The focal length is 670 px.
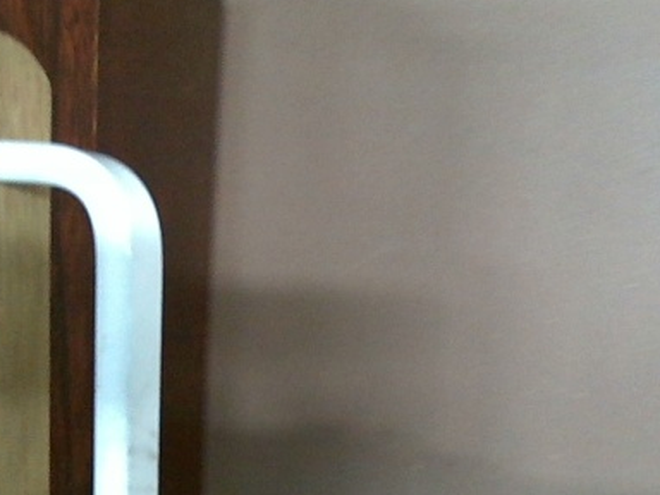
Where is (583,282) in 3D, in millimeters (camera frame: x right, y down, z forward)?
(96, 13, 246)

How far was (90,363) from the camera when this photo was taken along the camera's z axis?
6.08 inches

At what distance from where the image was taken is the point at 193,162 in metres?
0.27

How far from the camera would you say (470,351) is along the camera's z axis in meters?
0.26

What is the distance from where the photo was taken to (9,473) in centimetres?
14.1

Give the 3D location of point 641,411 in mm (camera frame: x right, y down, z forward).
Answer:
(117, 62, 240)

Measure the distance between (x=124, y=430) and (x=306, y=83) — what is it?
0.599ft

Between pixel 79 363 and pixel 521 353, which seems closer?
pixel 79 363

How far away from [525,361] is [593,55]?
0.12 m

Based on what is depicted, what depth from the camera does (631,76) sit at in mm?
241

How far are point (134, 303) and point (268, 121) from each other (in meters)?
0.17

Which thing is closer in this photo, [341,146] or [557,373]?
[557,373]

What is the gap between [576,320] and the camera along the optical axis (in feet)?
0.81

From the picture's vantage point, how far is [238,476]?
0.935 ft

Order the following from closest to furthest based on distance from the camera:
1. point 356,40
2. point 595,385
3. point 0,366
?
1. point 0,366
2. point 595,385
3. point 356,40

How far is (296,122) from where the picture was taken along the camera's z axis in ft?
0.91

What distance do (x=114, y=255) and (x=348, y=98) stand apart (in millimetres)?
163

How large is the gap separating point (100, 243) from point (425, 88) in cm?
16.8

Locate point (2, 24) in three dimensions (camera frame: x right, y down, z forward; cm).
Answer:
(-6.8, -4.6, 14.6)

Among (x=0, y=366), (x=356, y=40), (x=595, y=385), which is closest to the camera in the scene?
(x=0, y=366)

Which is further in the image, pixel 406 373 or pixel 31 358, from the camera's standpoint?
pixel 406 373

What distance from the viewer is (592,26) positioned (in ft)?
0.80

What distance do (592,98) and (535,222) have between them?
0.162 ft
